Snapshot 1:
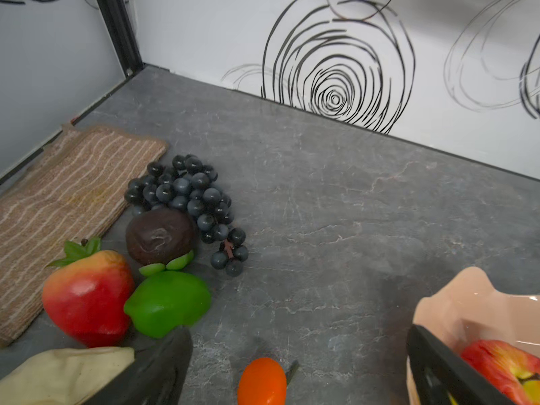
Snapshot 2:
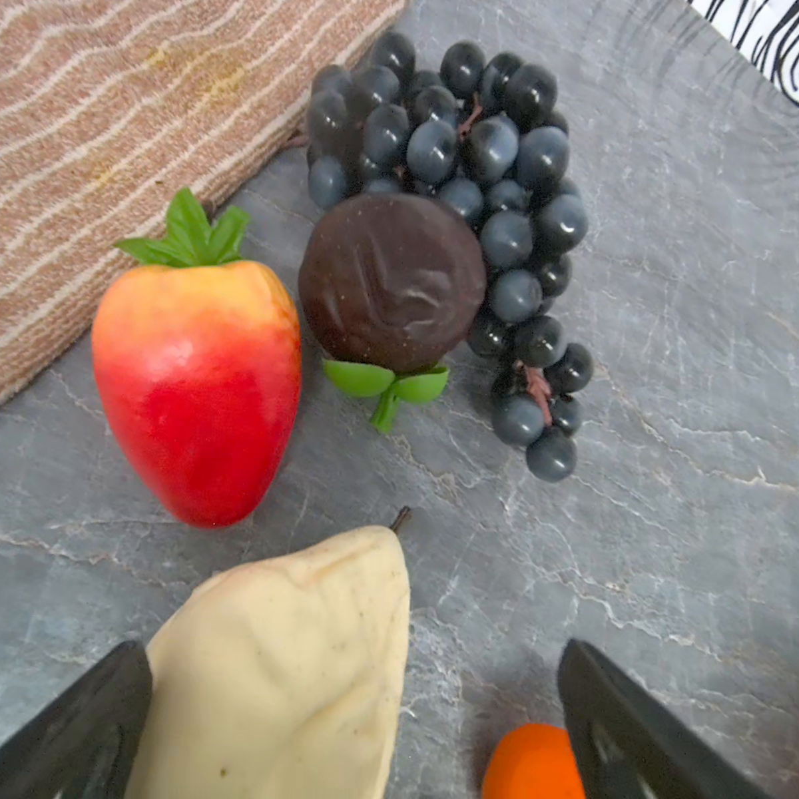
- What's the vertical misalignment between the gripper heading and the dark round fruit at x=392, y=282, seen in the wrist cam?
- up by 0.060 m
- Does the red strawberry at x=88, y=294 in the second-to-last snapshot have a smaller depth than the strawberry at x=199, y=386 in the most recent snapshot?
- no
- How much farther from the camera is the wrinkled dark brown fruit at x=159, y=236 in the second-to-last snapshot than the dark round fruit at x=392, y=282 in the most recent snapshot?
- 0.085 m
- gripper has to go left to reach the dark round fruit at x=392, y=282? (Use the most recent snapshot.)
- no
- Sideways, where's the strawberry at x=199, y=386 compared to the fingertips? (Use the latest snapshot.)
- left by 0.039 m
